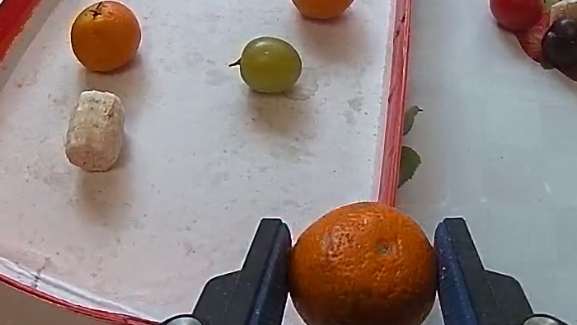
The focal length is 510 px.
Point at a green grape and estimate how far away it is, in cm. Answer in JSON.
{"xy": [271, 64], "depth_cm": 22.1}
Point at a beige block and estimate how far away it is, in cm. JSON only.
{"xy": [96, 130], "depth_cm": 18.3}
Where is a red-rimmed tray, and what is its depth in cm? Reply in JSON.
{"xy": [398, 23], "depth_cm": 24.9}
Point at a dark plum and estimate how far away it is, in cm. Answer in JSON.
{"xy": [565, 41], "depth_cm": 26.3}
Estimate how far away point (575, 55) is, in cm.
26.6
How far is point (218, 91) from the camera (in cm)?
23.1
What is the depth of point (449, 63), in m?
0.27
